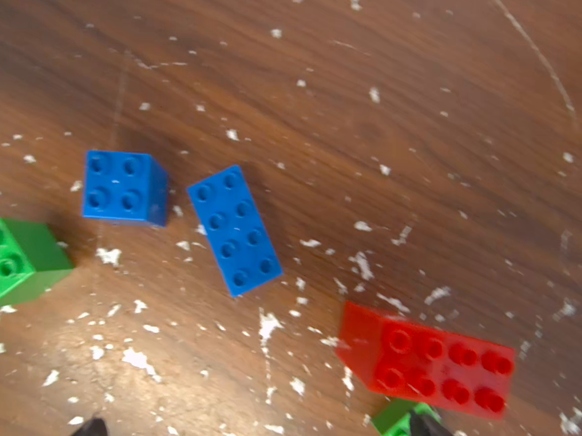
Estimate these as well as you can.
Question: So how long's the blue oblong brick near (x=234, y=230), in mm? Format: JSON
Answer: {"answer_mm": 64}

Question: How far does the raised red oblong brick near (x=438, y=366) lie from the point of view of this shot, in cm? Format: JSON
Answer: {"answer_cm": 14.9}

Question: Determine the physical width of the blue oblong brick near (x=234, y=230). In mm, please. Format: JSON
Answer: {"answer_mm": 32}

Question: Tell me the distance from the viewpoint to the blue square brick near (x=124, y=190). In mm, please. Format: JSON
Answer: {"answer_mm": 168}

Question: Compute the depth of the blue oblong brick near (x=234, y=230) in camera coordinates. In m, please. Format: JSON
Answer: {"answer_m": 0.188}

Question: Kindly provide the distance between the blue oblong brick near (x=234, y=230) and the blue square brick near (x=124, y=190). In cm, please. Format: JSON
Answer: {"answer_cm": 6.1}

